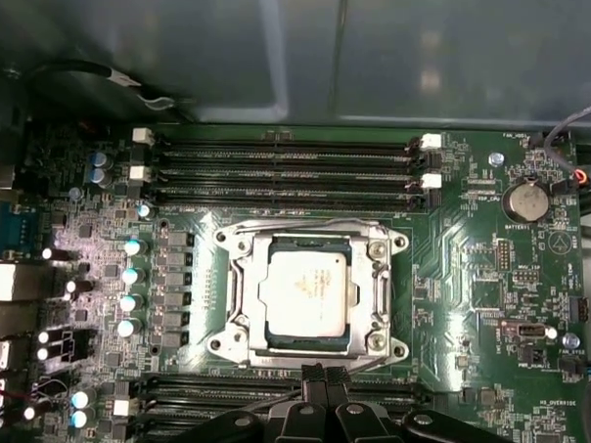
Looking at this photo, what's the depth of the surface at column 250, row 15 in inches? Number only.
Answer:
5.3
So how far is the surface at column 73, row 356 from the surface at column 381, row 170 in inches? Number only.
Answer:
7.2
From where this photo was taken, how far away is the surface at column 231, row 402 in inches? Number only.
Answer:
7.4
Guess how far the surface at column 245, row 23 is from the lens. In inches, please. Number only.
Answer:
5.5
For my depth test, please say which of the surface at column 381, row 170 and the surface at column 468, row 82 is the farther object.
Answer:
surface at column 381, row 170
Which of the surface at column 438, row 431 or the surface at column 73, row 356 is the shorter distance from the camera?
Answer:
surface at column 438, row 431
